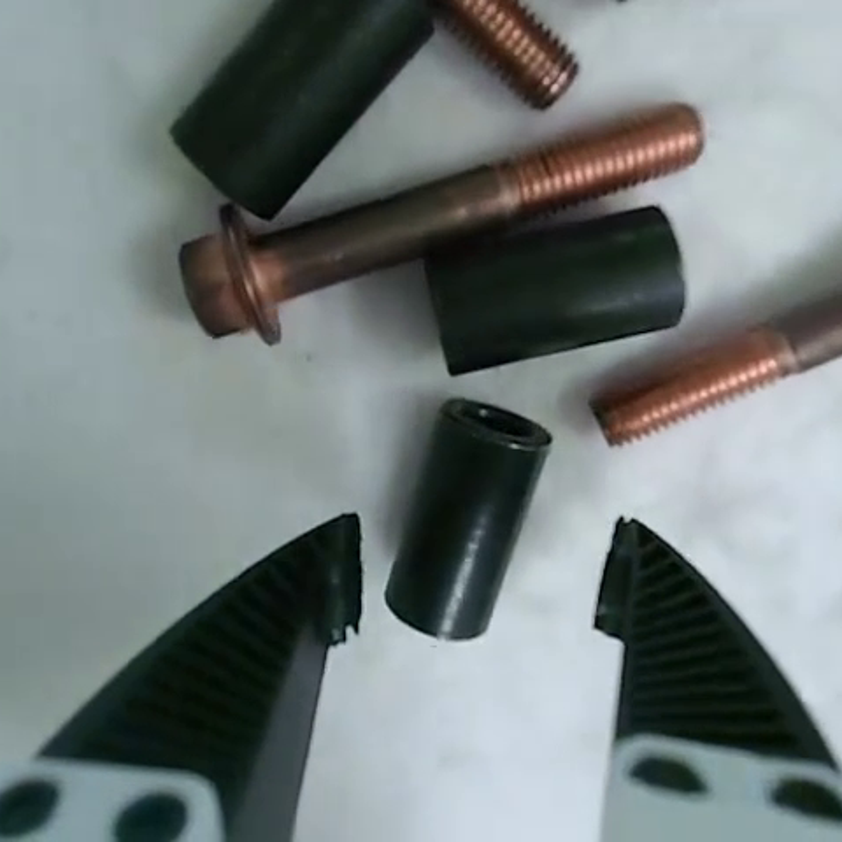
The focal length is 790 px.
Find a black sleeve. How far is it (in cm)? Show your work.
Position in the image: (465, 518)
Edges: (423, 631), (501, 409)
Size in the image = sqrt((501 - 423)^2 + (631 - 409)^2) = 235 px
Actual size ≈ 3.9 cm
Depth = focal length * actual size / size in the image = 790 * 3.9 / 235 = 13.1 cm
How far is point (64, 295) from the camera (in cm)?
12.7
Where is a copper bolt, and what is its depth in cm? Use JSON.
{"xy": [427, 218], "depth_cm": 11.7}
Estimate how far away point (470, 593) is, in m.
0.13
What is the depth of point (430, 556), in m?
0.13
